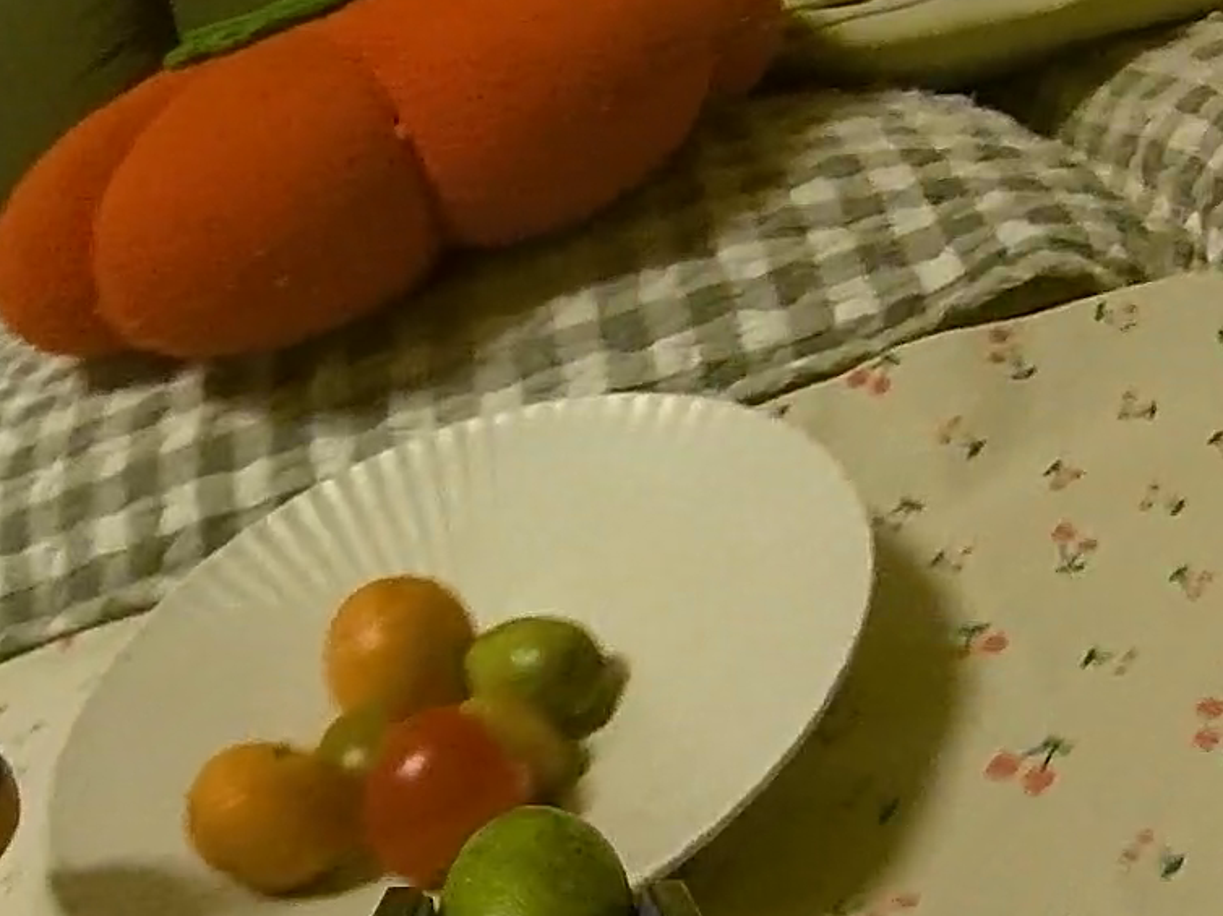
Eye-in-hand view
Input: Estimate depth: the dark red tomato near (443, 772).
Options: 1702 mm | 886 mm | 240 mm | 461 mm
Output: 240 mm
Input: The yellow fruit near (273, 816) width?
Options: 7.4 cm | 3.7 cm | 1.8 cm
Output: 3.7 cm
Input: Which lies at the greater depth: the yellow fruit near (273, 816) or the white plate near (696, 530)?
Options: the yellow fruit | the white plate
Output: the white plate
